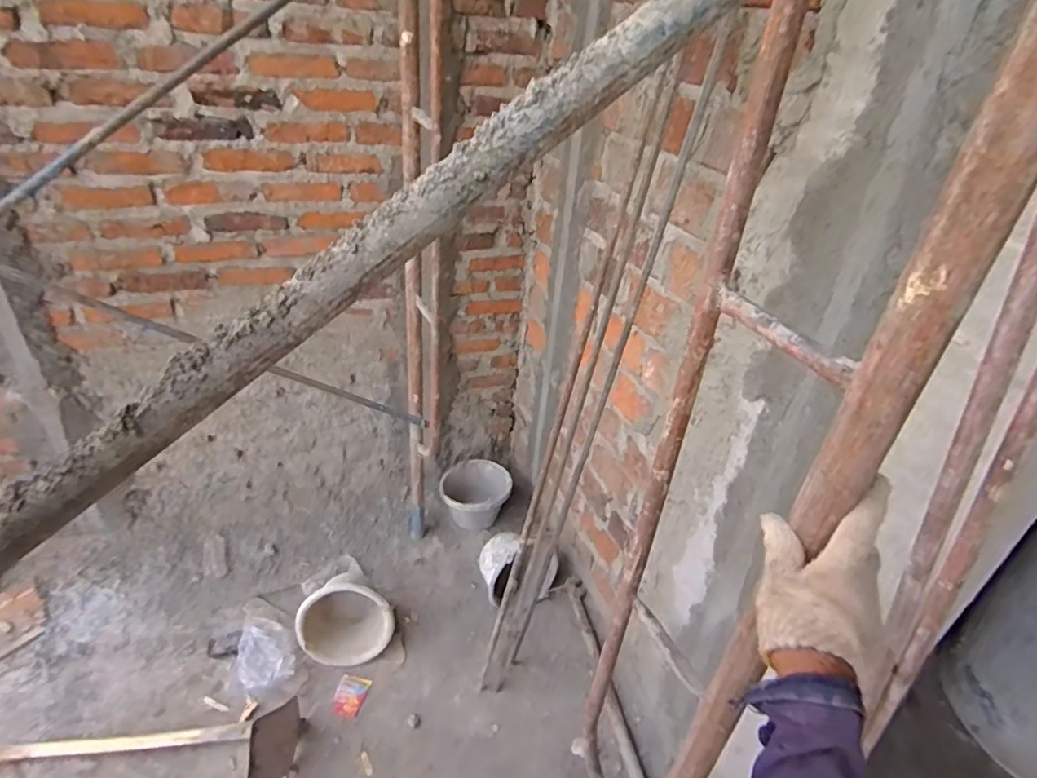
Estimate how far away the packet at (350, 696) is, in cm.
156.4
